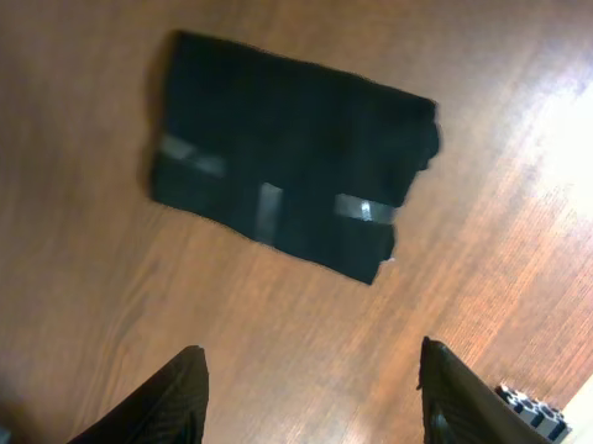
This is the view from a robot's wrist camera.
what depth is the spot at x=72, y=247 at
Reply in plain English. Answer: Approximately 356 mm.
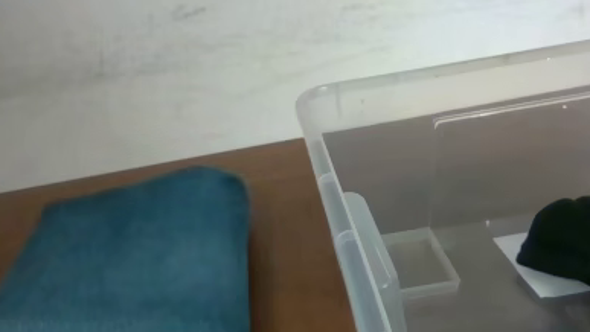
what depth is the spot at x=166, y=185 at
Reply in plain English. Answer: Approximately 433 mm.
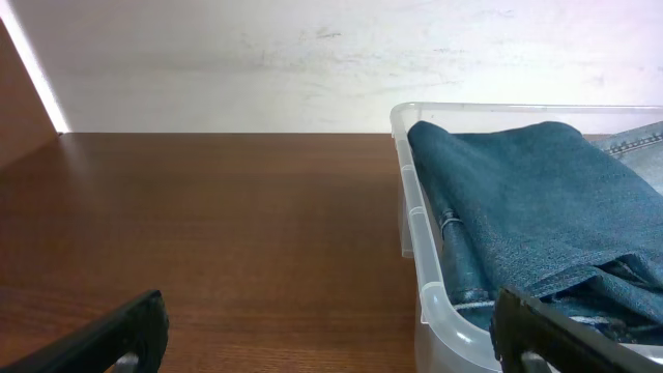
what depth is the spot at x=301, y=279 at
Reply in plain English. Answer: Approximately 328 mm.
